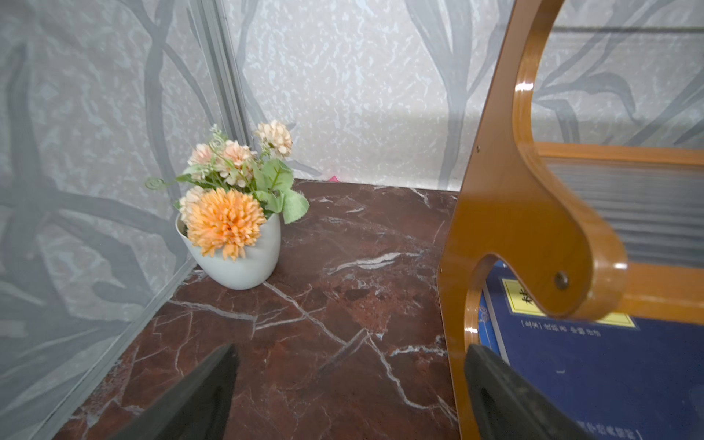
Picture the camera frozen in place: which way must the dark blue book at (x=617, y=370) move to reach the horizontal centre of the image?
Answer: Left
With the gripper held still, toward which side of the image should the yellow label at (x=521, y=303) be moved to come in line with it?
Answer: Left
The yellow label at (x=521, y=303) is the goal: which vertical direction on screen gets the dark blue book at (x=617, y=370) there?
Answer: Up
